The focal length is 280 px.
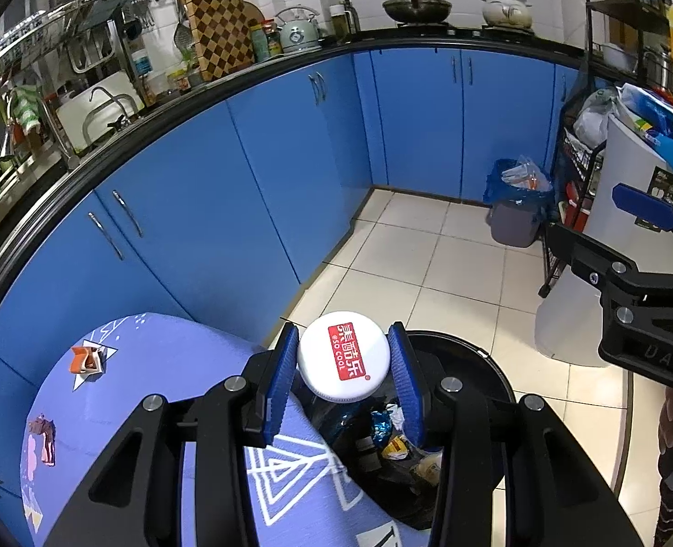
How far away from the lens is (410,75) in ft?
2.938

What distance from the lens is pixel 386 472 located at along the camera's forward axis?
37.1cm

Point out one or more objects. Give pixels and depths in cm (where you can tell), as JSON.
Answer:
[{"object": "brownish scrap", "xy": [45, 433]}, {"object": "purple table", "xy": [161, 383], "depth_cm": 23.9}, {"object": "white cap", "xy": [343, 363], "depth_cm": 10.9}, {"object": "black trash bin", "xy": [491, 374], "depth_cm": 25.6}]

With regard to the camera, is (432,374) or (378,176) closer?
(432,374)

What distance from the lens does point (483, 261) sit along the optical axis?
100.3 cm

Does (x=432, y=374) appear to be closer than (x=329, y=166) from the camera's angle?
Yes

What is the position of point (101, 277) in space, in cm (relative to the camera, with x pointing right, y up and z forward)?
(-44.0, -1.2, 39.3)

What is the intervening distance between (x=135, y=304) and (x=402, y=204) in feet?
3.939

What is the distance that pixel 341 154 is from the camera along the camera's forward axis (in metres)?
1.058

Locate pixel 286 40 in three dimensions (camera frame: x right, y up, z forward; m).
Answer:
(-0.244, 1.088, 0.980)

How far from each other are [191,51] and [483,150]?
126.2 centimetres

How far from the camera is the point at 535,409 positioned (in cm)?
5.6

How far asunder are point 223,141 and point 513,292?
1.031m

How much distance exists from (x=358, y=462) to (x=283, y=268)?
0.663 m

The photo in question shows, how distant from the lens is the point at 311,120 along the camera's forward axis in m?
0.825

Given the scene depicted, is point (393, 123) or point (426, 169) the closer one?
point (393, 123)

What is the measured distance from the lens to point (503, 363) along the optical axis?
28.52 inches

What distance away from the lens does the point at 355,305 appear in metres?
0.993
